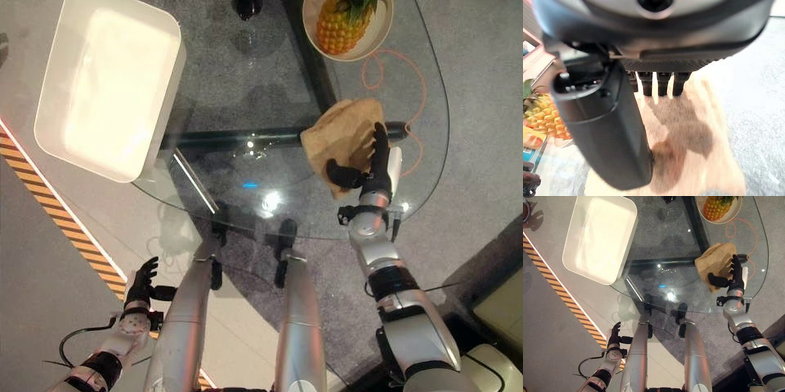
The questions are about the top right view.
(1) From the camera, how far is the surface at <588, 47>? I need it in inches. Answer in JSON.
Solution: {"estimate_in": 1.9}
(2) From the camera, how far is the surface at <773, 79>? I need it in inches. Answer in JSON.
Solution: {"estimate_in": 17.1}
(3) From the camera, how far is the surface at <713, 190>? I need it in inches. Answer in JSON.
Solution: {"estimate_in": 4.3}
